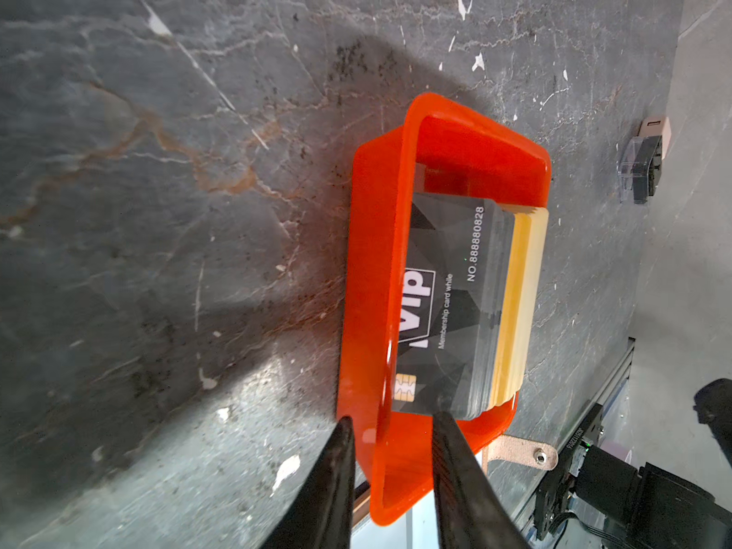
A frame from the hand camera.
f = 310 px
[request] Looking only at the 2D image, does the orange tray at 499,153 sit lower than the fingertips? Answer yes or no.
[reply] No
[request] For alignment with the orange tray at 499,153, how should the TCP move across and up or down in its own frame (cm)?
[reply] 4.4 cm to the right, then 6.8 cm up
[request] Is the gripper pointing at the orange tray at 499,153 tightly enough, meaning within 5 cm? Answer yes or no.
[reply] No
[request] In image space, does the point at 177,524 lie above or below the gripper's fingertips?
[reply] Below
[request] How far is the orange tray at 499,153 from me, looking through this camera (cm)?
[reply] Roughly 12.6 cm
